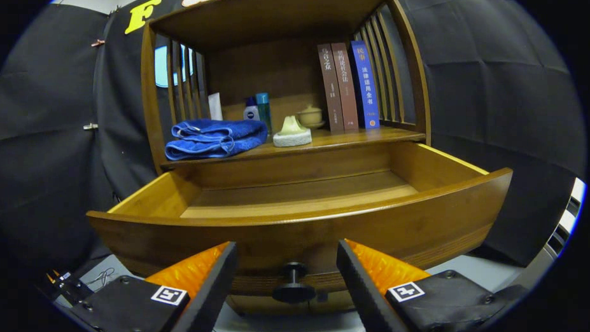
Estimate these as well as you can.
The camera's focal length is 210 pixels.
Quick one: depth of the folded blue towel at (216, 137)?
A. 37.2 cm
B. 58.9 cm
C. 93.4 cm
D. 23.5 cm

A.

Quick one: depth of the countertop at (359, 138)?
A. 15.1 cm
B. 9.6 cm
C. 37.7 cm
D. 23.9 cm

C.

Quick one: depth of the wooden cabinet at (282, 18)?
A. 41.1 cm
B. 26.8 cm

A.

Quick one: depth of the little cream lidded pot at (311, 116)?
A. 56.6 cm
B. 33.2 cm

A.

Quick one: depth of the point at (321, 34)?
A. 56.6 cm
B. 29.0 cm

A.

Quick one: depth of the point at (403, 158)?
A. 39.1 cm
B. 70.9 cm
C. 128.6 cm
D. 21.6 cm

A.

